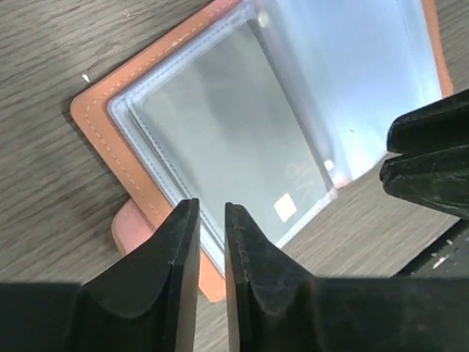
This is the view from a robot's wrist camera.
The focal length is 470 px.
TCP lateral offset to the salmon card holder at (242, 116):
right 1.3 cm
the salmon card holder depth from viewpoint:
17.8 cm
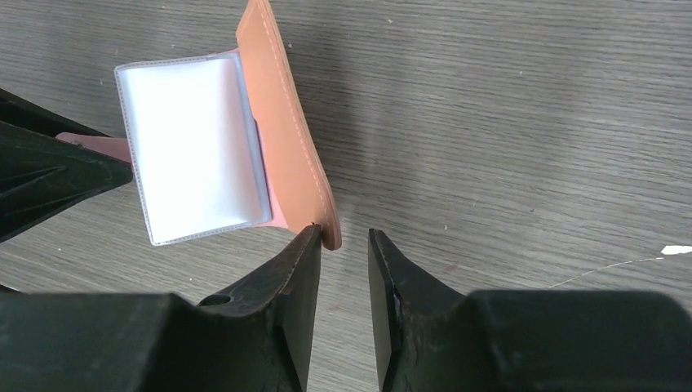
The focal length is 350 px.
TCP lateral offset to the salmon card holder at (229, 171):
left 6.1 cm
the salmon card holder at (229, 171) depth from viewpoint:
19.1 cm
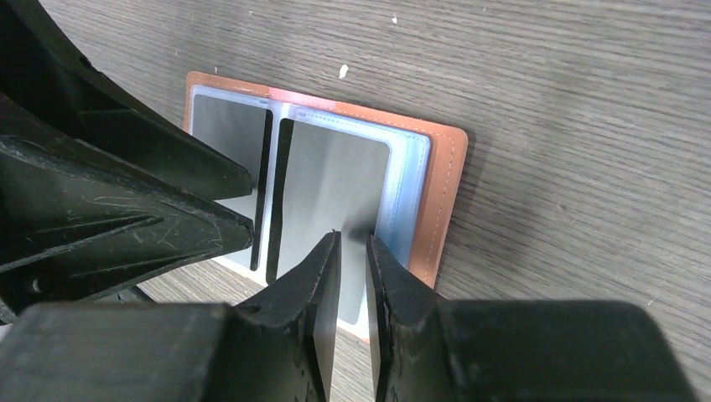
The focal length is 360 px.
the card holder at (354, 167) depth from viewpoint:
15.2 cm
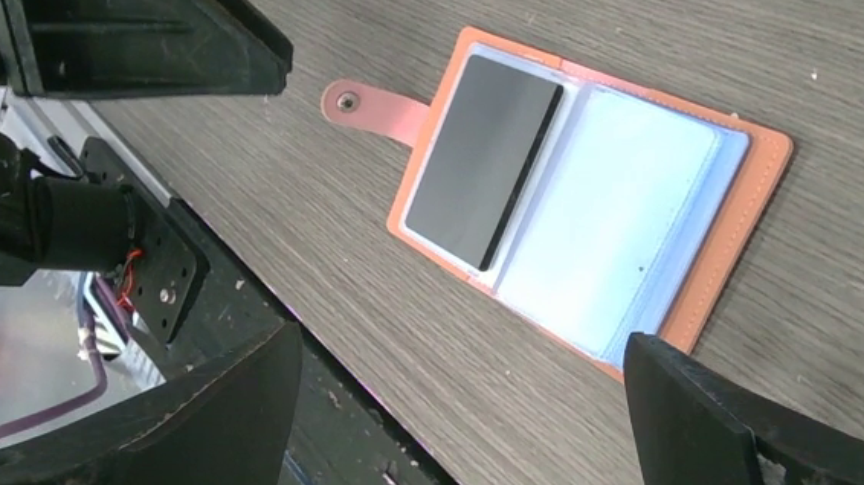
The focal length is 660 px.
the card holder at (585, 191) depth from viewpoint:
25.9 cm
